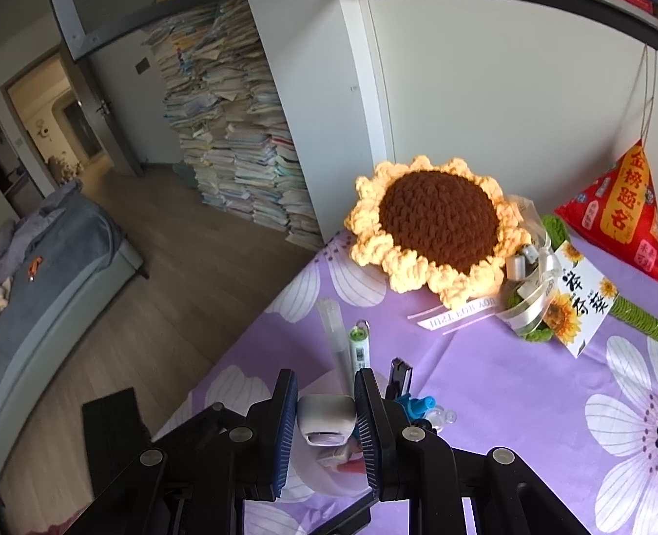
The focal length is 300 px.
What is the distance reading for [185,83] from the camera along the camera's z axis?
0.939m

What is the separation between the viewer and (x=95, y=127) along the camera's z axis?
89.19 inches

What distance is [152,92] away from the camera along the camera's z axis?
1.668m

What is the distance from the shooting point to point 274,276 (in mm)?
1119

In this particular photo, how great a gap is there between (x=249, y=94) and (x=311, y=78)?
378 millimetres

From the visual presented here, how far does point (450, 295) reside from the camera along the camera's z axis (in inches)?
9.92

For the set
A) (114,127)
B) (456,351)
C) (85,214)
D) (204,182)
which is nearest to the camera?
(456,351)

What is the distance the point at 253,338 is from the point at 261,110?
0.748m

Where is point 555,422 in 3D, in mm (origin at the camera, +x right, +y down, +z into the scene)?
(201, 127, 180)

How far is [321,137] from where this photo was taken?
674 mm

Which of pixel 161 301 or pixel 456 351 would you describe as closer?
pixel 456 351

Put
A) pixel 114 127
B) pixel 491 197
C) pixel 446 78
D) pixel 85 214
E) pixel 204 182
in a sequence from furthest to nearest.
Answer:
pixel 114 127
pixel 204 182
pixel 85 214
pixel 446 78
pixel 491 197

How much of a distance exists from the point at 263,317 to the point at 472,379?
226 mm

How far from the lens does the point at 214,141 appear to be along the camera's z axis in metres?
1.141

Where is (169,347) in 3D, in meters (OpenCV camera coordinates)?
(-0.598, 0.287, 0.985)

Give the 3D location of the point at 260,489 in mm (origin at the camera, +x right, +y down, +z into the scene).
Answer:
(-18, 57, 61)

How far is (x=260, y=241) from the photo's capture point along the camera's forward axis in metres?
1.278

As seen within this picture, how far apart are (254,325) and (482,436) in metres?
0.256

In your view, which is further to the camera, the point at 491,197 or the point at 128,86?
the point at 128,86

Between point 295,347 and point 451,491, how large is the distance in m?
0.252

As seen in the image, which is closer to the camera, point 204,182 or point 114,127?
point 204,182

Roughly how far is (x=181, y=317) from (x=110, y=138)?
2.687 metres

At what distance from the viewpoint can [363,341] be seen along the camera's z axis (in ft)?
0.426
